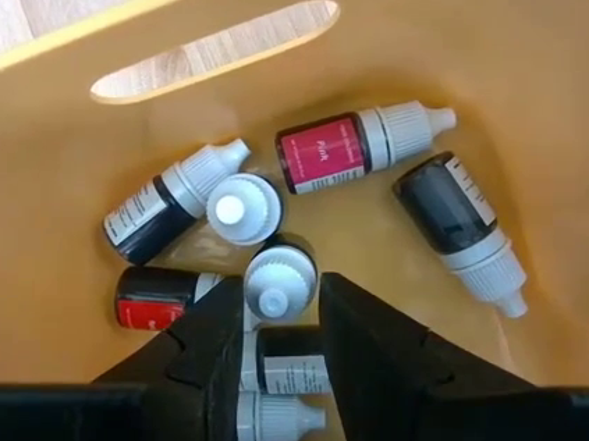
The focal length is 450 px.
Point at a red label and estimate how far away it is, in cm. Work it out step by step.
Location: (322, 149)
Opposite edges: (288, 163), (359, 144)
Span in pixels = √((359 − 288)² + (163 − 144)²) = 73 px
True span ≈ 2.0 cm
Distance from the camera = focal length × true span ÷ span in pixels = 450 × 2.0 ÷ 73 = 12.3 cm
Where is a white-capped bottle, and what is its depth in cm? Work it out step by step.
Location: (165, 209)
Opposite edges: (116, 248), (244, 144)
Span in pixels = √((244 − 116)² + (248 − 144)²) = 165 px
True span ≈ 4.8 cm
Distance from the camera = focal length × true span ÷ span in pixels = 450 × 4.8 ÷ 165 = 13.1 cm
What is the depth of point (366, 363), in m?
0.076
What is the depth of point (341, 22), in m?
0.087
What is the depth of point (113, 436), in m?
0.036
